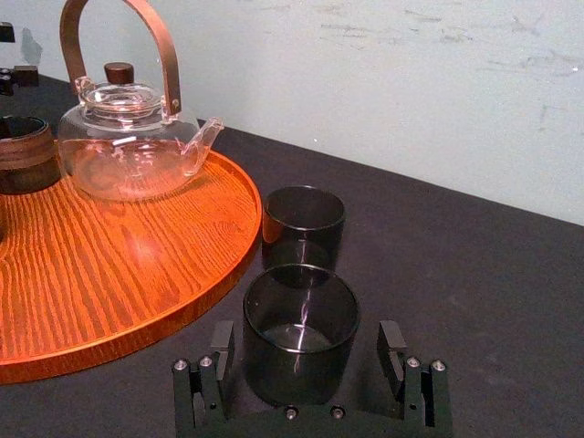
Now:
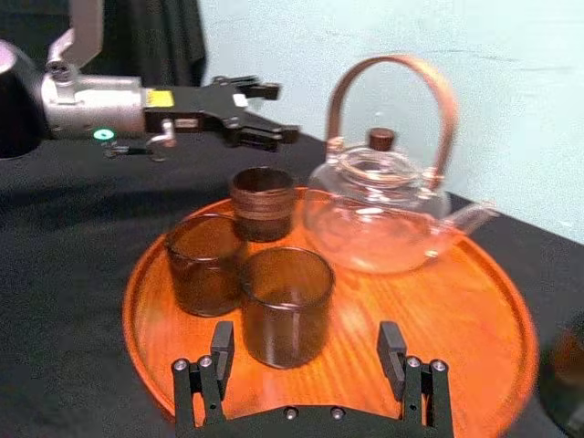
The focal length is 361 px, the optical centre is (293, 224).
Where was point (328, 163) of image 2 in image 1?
[80, 104]
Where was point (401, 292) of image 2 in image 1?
[167, 211]
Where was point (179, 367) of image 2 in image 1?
on the gripper
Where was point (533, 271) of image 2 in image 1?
[282, 177]
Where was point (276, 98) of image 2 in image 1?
[13, 39]
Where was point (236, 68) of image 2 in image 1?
out of view
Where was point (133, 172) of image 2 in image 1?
out of view
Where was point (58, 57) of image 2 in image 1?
out of view
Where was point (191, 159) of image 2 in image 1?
out of view
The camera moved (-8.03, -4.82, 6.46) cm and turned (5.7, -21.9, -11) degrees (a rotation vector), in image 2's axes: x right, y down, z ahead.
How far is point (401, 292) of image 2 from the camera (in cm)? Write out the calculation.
In image 1: (167, 211)
Lens distortion: small
Without the rotation = (167, 211) rotated by (-5.7, 21.9, 11) degrees = (310, 237)
Parallax in x = 310 - 401 = -91 px
Pixels from centre = 310 - 293 = 17 px
Depth = (focal length × move right - pixels from centre × move ahead) / parallax = (361 × (-8.03) - 17 × 6.46) / (-91) = (-2898.83 - 109.82) / (-91) = -3008.65 / (-91) = 33.1 cm
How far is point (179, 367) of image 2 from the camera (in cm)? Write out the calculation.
In image 1: it moves with the camera, so can't triangulate
Estimated depth ≈ 14.9 cm
